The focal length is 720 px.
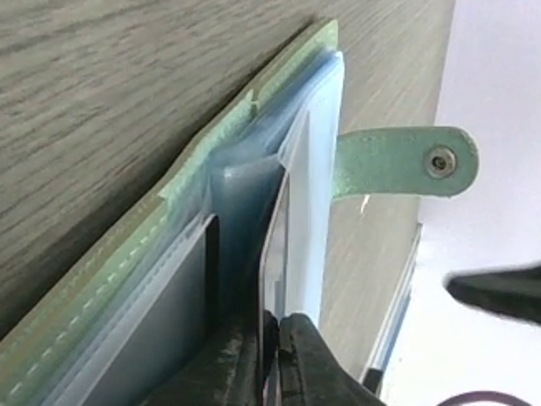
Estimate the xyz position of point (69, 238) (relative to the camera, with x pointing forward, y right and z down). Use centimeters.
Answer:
(9.3, -2.6, 0.5)

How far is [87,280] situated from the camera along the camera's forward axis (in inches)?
3.67

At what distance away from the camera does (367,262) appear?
373mm

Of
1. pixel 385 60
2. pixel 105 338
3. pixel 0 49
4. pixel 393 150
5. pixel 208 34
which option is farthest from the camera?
pixel 385 60

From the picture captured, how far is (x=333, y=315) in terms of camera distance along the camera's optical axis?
0.309m

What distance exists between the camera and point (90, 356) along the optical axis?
0.092 m

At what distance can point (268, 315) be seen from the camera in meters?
0.138

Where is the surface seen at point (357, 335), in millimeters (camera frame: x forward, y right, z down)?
(391, 47, 73)

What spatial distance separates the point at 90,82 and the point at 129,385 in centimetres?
4.2

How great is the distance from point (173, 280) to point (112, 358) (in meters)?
0.021

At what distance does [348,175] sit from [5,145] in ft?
0.490

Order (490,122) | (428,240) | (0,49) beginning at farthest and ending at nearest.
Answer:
(428,240) > (490,122) > (0,49)

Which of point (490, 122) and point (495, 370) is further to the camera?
point (495, 370)

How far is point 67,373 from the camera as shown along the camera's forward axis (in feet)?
0.287

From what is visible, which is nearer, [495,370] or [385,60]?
[385,60]

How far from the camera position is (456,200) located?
64.1 centimetres

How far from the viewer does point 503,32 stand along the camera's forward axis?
0.571 metres

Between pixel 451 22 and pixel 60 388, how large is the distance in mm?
544

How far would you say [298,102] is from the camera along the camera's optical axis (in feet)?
0.518

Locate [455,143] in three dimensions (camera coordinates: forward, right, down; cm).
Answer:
(20.5, 5.3, -1.7)

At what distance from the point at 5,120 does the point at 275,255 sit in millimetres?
74

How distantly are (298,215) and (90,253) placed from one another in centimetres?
7.7

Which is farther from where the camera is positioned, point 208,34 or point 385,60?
point 385,60
